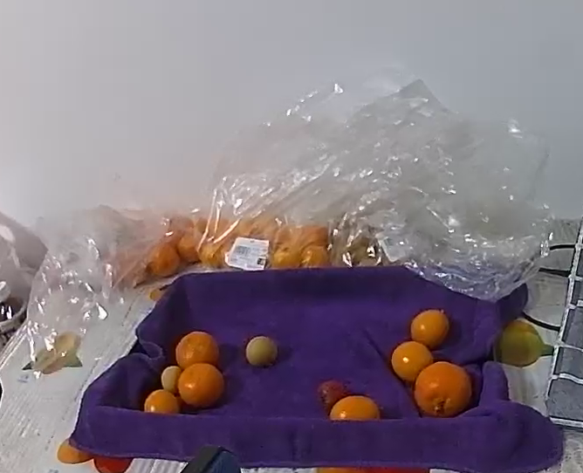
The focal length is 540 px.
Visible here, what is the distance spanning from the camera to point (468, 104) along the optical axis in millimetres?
614

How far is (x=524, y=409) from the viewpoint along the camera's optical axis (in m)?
0.325

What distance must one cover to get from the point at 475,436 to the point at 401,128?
37.2cm

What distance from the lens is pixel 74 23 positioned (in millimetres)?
686

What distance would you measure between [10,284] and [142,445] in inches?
17.85

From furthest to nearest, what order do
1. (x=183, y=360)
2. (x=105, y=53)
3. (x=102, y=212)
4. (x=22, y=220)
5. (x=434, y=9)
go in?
(x=22, y=220), (x=105, y=53), (x=102, y=212), (x=434, y=9), (x=183, y=360)

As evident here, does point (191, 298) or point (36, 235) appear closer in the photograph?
point (191, 298)

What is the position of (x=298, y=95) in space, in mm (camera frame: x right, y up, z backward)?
(3, 175, -661)

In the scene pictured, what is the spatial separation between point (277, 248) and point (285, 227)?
3.6 centimetres

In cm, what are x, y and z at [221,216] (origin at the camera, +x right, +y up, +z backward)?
(-8.9, 2.5, -67.1)

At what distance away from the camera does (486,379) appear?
36.6 centimetres

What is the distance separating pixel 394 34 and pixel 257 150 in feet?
0.696

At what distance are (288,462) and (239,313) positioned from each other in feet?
0.681

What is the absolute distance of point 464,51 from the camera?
1.930ft

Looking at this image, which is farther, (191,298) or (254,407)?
(191,298)

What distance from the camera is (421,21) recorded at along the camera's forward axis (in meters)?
0.585

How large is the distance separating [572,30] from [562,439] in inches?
18.48

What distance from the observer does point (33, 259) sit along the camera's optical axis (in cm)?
88.9

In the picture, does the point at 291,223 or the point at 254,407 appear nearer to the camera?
the point at 254,407

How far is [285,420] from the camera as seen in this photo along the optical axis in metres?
0.368

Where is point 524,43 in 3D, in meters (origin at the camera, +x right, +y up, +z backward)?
(0.257, 0.236, -0.563)

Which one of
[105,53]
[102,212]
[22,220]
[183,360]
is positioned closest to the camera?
[183,360]

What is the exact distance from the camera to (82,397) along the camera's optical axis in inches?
17.77
